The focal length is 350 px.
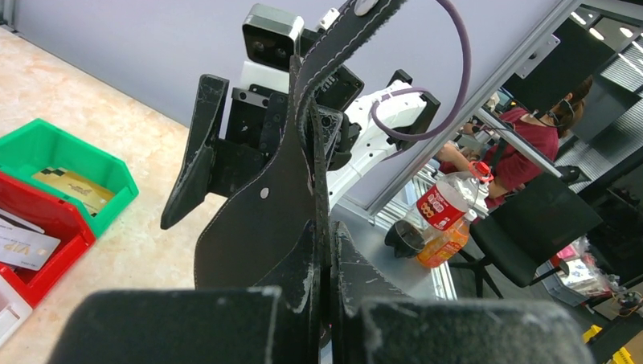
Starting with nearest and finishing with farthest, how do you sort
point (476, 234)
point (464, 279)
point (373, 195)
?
point (373, 195), point (476, 234), point (464, 279)

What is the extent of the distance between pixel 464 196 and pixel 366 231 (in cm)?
27.6

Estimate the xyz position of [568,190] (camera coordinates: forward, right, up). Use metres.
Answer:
(2.467, 1.791, -0.059)

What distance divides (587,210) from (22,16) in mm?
3055

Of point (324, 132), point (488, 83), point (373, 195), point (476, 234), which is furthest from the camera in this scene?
point (476, 234)

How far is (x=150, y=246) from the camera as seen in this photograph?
59.0cm

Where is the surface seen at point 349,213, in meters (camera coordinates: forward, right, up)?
(0.987, 0.079, -0.089)

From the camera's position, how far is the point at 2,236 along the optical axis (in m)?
0.457

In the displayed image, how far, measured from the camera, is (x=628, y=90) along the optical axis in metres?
4.000

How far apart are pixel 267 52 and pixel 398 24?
569 mm

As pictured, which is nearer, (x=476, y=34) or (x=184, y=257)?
(x=184, y=257)

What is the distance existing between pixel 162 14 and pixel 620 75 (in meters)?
5.361

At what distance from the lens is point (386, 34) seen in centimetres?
76.0

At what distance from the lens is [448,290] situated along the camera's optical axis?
97.6cm

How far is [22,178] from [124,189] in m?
0.137

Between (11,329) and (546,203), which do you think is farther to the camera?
(546,203)

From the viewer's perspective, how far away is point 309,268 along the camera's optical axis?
9.1 cm

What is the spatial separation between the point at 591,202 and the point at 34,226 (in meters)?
5.143

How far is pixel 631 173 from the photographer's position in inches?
152.44

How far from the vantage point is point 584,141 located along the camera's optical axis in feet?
13.772

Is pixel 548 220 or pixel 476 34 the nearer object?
pixel 476 34

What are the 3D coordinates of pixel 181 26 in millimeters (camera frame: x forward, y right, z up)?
(793, -321, 355)

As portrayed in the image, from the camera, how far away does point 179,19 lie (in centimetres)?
78.4
